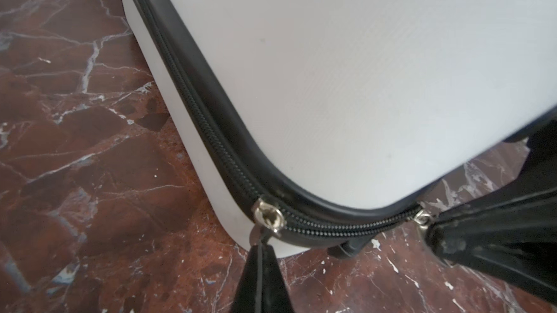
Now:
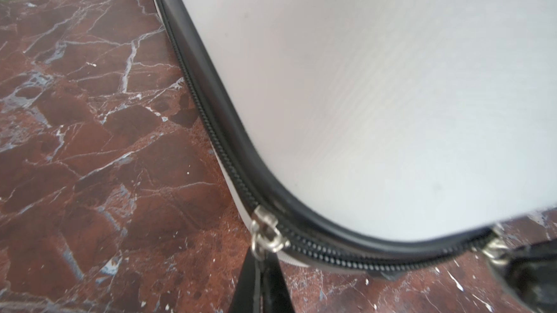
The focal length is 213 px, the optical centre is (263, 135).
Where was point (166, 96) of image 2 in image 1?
[132, 99]
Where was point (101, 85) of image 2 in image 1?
[57, 83]
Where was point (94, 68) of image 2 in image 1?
[48, 65]
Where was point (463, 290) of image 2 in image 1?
[398, 272]
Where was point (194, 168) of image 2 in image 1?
[162, 172]
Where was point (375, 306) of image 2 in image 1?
[331, 292]
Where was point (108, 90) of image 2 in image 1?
[65, 89]
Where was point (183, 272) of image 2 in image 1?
[149, 275]
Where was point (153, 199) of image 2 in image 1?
[117, 202]
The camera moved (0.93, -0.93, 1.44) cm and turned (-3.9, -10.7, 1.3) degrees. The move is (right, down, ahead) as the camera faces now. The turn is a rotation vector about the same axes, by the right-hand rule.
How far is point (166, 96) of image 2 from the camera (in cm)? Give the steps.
Same point in image 1: (132, 99)
Lens distortion: small
Corrected for the turn = (132, 99) rotated by (3.9, 10.7, -1.3) degrees = (180, 90)
Parallax in x = 180 - 166 = 14 px
Pixels from centre = 180 - 263 = -83 px
Depth = (focal length * move right - pixels from centre * move ahead) / parallax = (213 * 0.93 - (-83) * 1.44) / 14 = (198.09 - (-119.52)) / 14 = 317.61 / 14 = 22.7 cm
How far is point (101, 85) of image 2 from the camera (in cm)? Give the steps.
Same point in image 1: (57, 83)
Lens distortion: small
Corrected for the turn = (57, 83) rotated by (3.9, 10.7, -1.3) degrees = (119, 80)
Parallax in x = 119 - 101 = 18 px
Pixels from centre = 119 - 263 = -144 px
Depth = (focal length * move right - pixels from centre * move ahead) / parallax = (213 * 0.93 - (-144) * 1.44) / 18 = (198.09 - (-207.36)) / 18 = 405.45 / 18 = 22.5 cm
